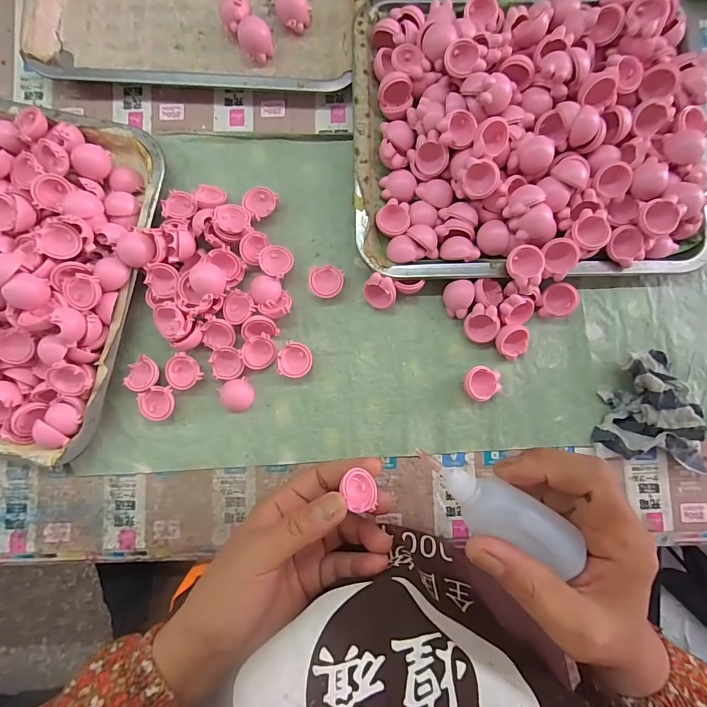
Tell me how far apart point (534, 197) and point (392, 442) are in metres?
0.233

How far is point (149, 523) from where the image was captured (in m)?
0.351

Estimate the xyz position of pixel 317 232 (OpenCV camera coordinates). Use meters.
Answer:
(-0.033, -0.112, 0.357)

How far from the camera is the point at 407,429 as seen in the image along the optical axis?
346 mm

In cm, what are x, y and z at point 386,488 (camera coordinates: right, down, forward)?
(2.9, 11.7, 34.4)

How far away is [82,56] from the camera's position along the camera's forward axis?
372mm

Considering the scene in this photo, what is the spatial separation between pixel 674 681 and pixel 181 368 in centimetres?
40.3

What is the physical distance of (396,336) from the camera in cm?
34.9

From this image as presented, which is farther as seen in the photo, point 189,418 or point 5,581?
point 5,581

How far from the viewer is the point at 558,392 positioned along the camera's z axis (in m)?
0.340

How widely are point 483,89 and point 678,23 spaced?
20.1 cm

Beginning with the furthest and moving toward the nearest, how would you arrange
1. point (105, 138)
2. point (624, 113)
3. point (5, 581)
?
point (5, 581)
point (105, 138)
point (624, 113)

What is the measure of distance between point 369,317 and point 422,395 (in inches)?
3.30

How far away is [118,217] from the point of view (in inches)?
13.71

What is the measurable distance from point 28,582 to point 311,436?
4.199 ft

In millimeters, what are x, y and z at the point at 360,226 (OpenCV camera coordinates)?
(6, -110, 333)

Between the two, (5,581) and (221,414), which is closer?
(221,414)

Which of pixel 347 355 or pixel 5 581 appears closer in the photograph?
pixel 347 355

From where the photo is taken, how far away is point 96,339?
1.108 ft

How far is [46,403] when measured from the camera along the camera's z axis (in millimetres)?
344

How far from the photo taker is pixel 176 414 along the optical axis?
353mm

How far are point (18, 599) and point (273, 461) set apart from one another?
1.282 metres

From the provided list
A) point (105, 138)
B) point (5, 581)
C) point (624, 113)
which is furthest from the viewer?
point (5, 581)
